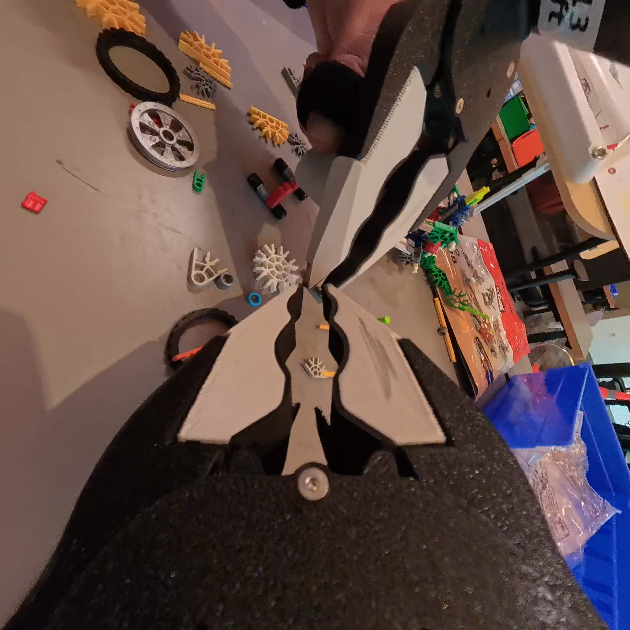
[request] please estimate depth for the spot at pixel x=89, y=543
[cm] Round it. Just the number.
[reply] 5
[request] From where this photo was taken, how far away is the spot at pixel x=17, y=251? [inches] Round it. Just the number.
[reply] 5
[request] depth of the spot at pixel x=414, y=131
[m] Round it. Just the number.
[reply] 0.12
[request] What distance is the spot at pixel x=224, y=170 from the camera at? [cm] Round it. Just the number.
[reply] 20
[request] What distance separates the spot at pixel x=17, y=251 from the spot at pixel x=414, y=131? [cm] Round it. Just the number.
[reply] 19
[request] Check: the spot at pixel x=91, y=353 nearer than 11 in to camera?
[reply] Yep.
